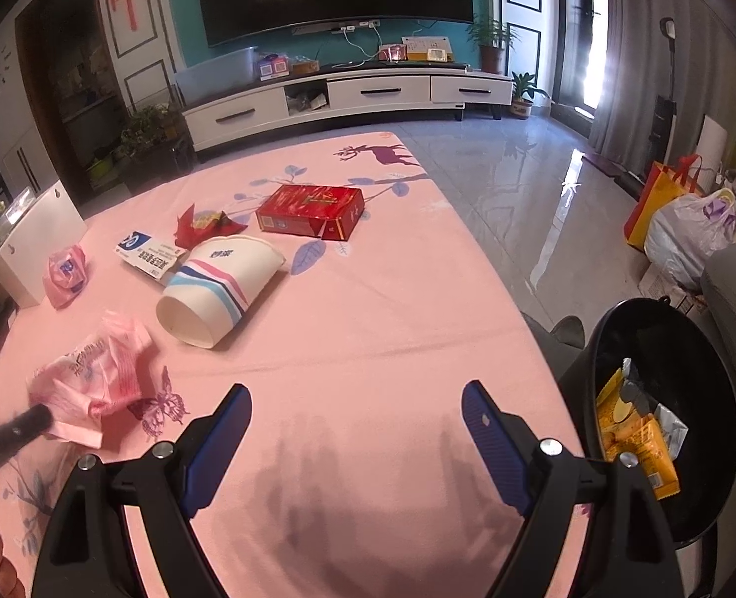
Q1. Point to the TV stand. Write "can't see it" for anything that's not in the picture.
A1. (343,96)

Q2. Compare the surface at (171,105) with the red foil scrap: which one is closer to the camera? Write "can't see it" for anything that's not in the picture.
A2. red foil scrap

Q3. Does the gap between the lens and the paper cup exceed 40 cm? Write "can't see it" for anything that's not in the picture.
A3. No.

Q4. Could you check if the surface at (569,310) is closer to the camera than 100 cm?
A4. Yes.

